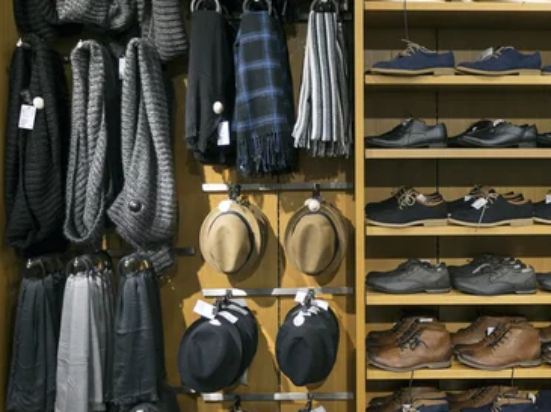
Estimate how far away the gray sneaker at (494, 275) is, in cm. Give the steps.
Opposite edges: (452, 281), (536, 276)
Actual size across the line of sight: about 31.9 cm
Size in the image = sqrt((536 - 452)^2 + (281 - 276)^2) = 84 px
Focal length: about 760 px
Distance from the camera = focal length * actual size / size in the image = 760 * 31.9 / 84 = 288.6 cm
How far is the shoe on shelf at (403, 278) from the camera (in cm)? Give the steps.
Opposite edges: (365, 278), (450, 275)
Actual size across the line of sight: about 31.8 cm
Size in the image = sqrt((450 - 365)^2 + (278 - 275)^2) = 85 px
Distance from the camera = focal length * actual size / size in the image = 760 * 31.8 / 85 = 284.3 cm
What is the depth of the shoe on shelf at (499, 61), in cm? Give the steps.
Opposite edges: (455, 67), (541, 60)
Actual size across the line of sight: about 32.7 cm
Size in the image = sqrt((541 - 455)^2 + (67 - 60)^2) = 86 px
Distance from the camera = focal length * actual size / size in the image = 760 * 32.7 / 86 = 289.0 cm
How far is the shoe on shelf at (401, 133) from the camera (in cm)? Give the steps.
Opposite edges: (365, 137), (448, 137)
Actual size across the line of sight: about 31.3 cm
Size in the image = 448 - 365 = 83 px
Distance from the camera = focal length * actual size / size in the image = 760 * 31.3 / 83 = 286.6 cm
